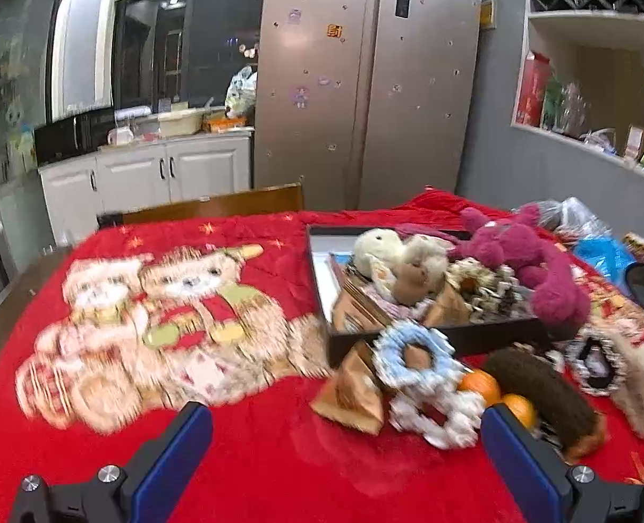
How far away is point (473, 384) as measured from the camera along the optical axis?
0.662 feet

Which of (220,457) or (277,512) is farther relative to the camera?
(220,457)

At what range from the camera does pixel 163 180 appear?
1589 mm

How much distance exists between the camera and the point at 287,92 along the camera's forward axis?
1137 millimetres

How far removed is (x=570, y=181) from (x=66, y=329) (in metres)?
1.253

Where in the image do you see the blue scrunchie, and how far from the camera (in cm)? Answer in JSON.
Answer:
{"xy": [413, 354], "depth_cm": 23.0}

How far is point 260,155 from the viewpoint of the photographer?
1.250 meters

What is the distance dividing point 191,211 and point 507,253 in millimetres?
598

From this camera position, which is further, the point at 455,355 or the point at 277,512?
the point at 455,355

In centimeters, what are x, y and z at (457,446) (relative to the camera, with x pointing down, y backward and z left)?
(11.3, -16.5, -8.3)

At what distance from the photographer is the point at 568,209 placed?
1.985ft

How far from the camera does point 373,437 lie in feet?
0.666

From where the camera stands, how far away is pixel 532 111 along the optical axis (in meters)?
0.953

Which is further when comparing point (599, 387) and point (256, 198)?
point (256, 198)

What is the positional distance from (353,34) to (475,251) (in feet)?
3.685

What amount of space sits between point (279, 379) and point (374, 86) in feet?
4.065

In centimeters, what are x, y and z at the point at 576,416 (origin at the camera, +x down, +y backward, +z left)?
(9.7, -14.8, -16.9)

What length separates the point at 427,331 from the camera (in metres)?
0.240
